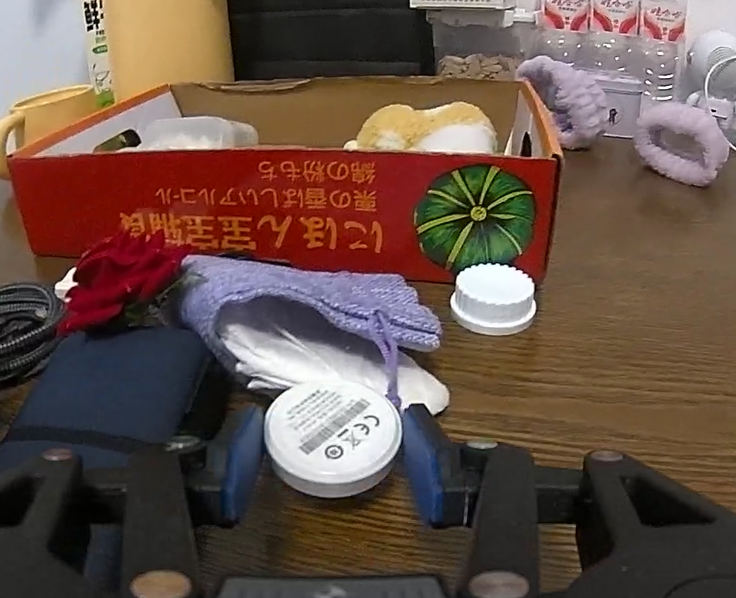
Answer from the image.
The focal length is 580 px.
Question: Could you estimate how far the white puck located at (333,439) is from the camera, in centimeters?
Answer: 14.3

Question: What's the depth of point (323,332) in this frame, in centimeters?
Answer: 20.3

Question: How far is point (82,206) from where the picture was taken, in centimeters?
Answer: 31.0

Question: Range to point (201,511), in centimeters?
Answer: 9.1

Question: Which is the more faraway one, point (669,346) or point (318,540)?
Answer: point (669,346)

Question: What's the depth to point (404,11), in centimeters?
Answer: 57.2

